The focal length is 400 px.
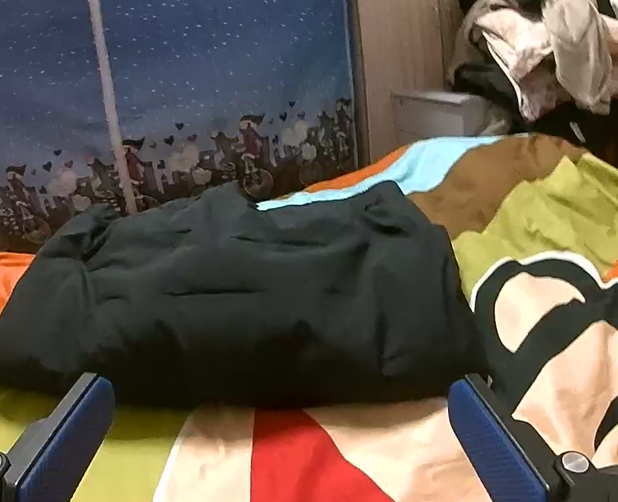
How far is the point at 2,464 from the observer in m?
0.06

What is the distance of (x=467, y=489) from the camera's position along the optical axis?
0.756ft

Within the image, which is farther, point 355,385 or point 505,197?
point 505,197

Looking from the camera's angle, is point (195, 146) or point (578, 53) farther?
point (195, 146)

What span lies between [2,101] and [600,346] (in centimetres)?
139.0

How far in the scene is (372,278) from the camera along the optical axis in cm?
37.7

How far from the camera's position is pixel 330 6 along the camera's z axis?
1144 millimetres

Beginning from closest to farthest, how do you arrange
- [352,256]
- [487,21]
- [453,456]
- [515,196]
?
[453,456] → [352,256] → [515,196] → [487,21]

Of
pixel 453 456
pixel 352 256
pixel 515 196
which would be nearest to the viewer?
pixel 453 456

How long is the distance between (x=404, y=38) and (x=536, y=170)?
2.969ft

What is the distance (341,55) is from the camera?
124.2 cm

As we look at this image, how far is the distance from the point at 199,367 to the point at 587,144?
41.93 inches

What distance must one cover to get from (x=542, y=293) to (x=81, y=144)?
112.8cm

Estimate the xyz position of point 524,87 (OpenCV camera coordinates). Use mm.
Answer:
(555, -416, 863)

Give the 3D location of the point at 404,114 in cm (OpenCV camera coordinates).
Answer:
(33.9, -48.2, 134.0)

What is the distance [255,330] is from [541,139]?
71.9 centimetres

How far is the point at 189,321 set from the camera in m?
0.32

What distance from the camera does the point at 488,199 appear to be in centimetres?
62.2

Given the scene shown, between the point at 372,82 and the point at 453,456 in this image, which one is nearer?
the point at 453,456

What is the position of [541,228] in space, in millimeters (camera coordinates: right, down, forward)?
(353, -36, 539)

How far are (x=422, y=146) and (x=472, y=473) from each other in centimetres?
72.2

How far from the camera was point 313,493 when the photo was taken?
0.840ft

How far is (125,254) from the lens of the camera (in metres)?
0.39
